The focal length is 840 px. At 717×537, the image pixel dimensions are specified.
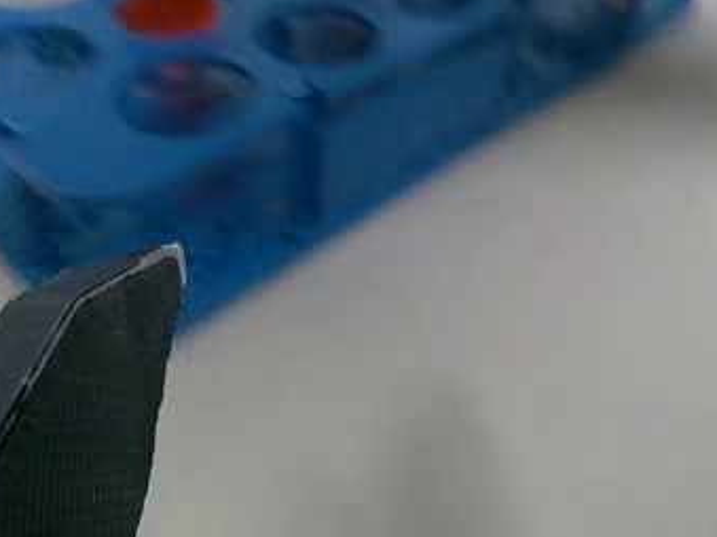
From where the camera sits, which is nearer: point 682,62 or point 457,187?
point 457,187

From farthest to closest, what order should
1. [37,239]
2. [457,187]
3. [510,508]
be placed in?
[457,187], [37,239], [510,508]

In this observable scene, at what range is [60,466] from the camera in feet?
0.231

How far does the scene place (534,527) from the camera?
0.151 metres

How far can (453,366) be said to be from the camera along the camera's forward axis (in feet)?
0.580

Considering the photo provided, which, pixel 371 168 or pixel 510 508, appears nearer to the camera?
pixel 510 508

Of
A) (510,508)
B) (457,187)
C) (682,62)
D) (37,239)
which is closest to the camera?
(510,508)

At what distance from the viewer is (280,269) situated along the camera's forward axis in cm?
19.5

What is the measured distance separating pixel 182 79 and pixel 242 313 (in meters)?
0.053

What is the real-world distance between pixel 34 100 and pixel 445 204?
101 mm

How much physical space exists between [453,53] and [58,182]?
0.328ft

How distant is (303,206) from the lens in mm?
193

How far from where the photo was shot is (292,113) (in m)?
0.173

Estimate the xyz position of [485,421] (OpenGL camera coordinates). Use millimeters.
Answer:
(25, -30, -167)

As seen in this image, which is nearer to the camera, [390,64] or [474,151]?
[390,64]

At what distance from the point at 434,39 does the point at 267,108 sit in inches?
1.84

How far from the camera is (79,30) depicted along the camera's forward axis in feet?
0.608

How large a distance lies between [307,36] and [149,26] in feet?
0.133

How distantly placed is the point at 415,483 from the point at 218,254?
0.066 m

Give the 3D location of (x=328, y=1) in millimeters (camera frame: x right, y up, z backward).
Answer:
(-7, 65, -199)

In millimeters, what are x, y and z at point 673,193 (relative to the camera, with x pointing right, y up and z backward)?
(85, 20, -221)

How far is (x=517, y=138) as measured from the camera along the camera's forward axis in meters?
0.237

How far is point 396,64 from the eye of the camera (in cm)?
18.6
